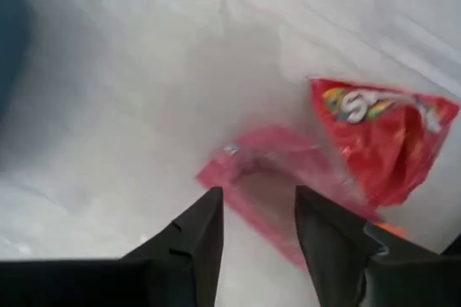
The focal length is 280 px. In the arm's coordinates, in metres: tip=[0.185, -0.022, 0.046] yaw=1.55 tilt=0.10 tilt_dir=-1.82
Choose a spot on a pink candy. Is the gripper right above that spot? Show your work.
Pink candy: at (263, 180)
Where the gripper would land: (264, 155)
Gap right in the image ≈ 0.000 m
Gap up in the image ≈ -0.016 m
Image right, in the arm's axes = (cos(yaw), sin(yaw)) = (cos(1.55), sin(1.55)) = (0.021, 1.000)
Image up, in the arm's axes = (-sin(yaw), cos(yaw)) = (-1.000, 0.021)
Move = gap right × image right + gap up × image up = 0.000 × (0.021, 1.000) + (-0.016) × (-1.000, 0.021) = (0.016, 0.000) m
Target = tip + move = (0.185, -0.022) + (0.016, 0.000) = (0.201, -0.022) m
Distance to move = √(0.016² + 0.000²) = 0.016 m
Lined up (within 0.02 m)? 0.016 < 0.02, so yes
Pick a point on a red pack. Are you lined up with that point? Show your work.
Red pack: at (387, 128)
Where the gripper would land: (264, 155)
Gap right in the image ≈ 0.057 m
Gap up in the image ≈ 0.022 m
Image right, in the arm's axes = (cos(yaw), sin(yaw)) = (cos(1.55), sin(1.55)) = (0.021, 1.000)
Image up, in the arm's axes = (-sin(yaw), cos(yaw)) = (-1.000, 0.021)
Move = gap right × image right + gap up × image up = 0.057 × (0.021, 1.000) + 0.022 × (-1.000, 0.021) = (-0.021, 0.057) m
Target = tip + move = (0.185, -0.022) + (-0.021, 0.057) = (0.164, 0.035) m
Distance to move = √((-0.021)² + 0.057²) = 0.061 m
Lined up (within 0.02 m)? 0.061 ≥ 0.02, so no
